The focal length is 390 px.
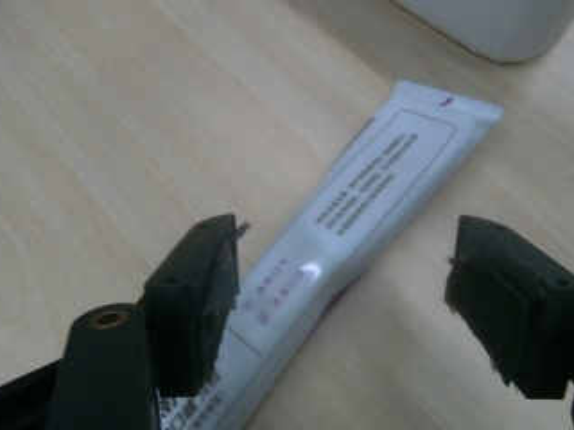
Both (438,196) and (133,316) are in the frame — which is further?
(438,196)

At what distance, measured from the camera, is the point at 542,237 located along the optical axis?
146mm

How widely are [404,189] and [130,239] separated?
109mm

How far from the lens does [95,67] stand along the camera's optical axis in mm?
192

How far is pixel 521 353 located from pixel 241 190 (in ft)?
0.39

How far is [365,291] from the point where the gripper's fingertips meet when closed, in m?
0.04

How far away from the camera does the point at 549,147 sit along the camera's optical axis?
0.16 m

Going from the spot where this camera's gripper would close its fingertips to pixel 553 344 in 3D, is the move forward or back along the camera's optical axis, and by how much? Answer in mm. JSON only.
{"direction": "back", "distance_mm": 46}

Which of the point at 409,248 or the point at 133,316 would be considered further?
the point at 409,248

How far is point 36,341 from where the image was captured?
0.490 ft

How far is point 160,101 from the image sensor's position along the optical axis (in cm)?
18.2

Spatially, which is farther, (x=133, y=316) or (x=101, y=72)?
(x=101, y=72)

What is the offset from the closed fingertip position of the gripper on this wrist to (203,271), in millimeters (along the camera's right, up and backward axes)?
(-31, -4, 36)

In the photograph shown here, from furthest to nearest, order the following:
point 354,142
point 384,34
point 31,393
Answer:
point 384,34, point 354,142, point 31,393

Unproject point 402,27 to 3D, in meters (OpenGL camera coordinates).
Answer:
(0.056, 0.091, -0.185)

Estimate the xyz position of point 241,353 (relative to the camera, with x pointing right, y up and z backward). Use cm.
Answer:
(-1.4, -4.4, -12.4)

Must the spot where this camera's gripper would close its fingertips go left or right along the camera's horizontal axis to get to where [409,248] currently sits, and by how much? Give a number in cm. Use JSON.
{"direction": "right", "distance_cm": 3.2}

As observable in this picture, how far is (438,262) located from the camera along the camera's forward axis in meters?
0.15

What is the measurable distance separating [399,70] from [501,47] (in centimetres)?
4.4

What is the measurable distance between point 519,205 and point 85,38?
0.22m

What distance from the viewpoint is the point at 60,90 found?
0.19m

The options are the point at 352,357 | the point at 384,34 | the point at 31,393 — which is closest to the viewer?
the point at 31,393

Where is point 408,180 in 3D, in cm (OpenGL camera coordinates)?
(4.4, 1.3, -14.0)

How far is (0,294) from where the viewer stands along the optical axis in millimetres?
157

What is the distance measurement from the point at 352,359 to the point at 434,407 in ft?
0.10

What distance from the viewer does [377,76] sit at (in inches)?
6.96

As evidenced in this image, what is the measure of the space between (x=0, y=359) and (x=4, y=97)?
0.12 meters
